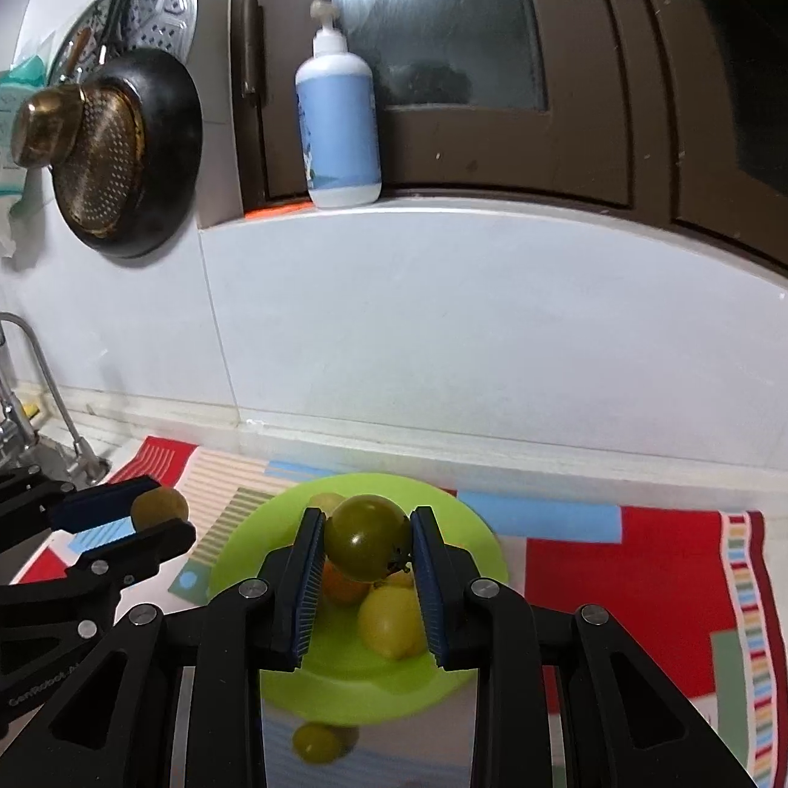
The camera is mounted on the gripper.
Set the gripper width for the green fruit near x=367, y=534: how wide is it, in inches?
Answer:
Roughly 1.1 inches.
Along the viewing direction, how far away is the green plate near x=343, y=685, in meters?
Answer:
Maybe 0.189 meters.
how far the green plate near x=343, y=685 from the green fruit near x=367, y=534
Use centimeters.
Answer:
Around 15.6 centimeters, point to point.
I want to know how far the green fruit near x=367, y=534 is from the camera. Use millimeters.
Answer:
107 millimeters.
